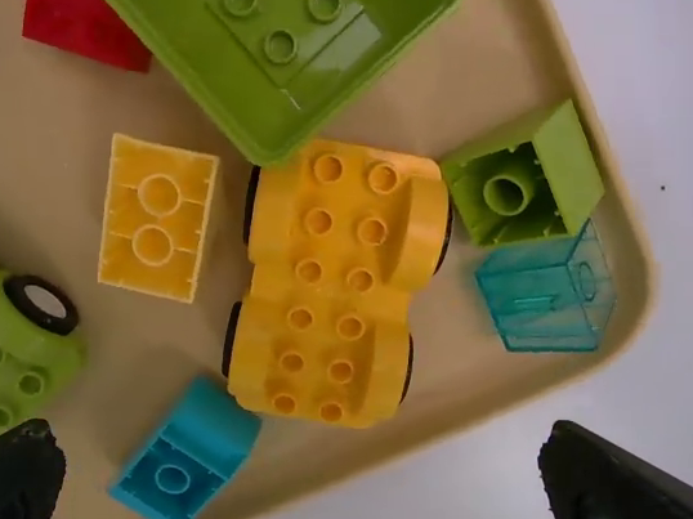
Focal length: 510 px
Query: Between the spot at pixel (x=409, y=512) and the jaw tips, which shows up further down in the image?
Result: The spot at pixel (x=409, y=512).
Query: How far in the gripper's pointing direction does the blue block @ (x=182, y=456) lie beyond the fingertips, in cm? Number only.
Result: 6.6
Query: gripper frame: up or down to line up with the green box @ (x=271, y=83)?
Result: up
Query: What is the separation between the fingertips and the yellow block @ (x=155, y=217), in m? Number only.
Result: 0.093
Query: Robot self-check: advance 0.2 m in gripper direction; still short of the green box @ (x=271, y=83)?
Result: No.
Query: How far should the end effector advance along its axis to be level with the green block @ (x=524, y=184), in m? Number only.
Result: 0.072
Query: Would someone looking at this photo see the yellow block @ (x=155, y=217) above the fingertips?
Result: Yes.
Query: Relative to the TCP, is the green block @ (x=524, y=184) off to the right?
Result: Yes.
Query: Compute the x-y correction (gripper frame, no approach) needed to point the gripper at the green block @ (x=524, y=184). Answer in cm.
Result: right by 6.6 / up by 3.0
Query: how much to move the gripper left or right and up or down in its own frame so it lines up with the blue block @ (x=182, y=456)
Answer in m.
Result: left by 0.043 / down by 0.072
